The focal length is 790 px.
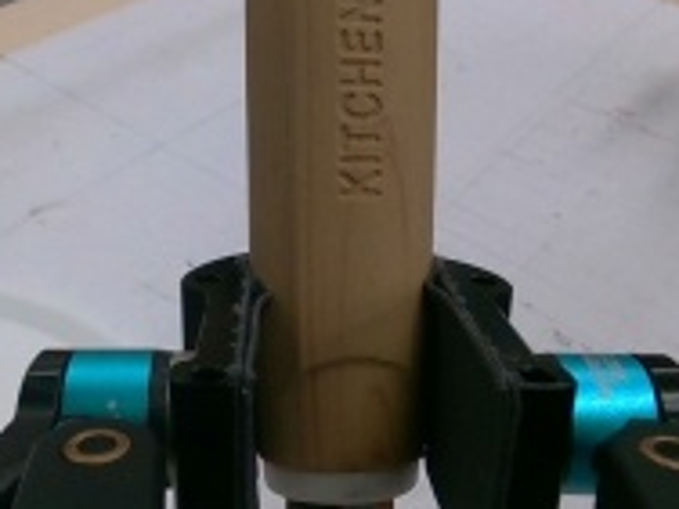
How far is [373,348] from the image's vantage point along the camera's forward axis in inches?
3.46

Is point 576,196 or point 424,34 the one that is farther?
point 576,196

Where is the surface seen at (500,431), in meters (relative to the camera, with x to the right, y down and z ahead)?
(0.014, 0.016, 0.072)

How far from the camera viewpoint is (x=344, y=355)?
0.09 meters

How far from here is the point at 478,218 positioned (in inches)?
15.06

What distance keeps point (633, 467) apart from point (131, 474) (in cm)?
4.2

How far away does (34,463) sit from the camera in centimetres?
6.3

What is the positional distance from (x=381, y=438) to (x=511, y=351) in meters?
0.02

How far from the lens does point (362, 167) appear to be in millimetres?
86

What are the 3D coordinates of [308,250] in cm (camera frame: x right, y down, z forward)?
(-0.3, 0.0, 8.5)

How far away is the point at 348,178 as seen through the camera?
8.6 centimetres

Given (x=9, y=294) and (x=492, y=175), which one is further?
(x=492, y=175)

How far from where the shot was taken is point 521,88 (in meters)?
0.48

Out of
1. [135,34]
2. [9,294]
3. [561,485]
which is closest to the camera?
[561,485]

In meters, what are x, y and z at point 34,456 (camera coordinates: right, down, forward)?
(-0.026, 0.017, 0.064)

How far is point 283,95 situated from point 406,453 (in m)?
0.04

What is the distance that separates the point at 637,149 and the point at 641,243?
85 mm

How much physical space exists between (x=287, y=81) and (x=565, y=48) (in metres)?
0.49

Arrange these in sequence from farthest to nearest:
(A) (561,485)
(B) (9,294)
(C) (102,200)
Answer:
1. (C) (102,200)
2. (B) (9,294)
3. (A) (561,485)

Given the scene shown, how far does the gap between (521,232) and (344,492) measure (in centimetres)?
30.4

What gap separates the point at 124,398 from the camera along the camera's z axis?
0.07 meters

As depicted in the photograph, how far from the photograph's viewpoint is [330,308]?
0.281ft

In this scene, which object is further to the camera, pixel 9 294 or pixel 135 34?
pixel 135 34
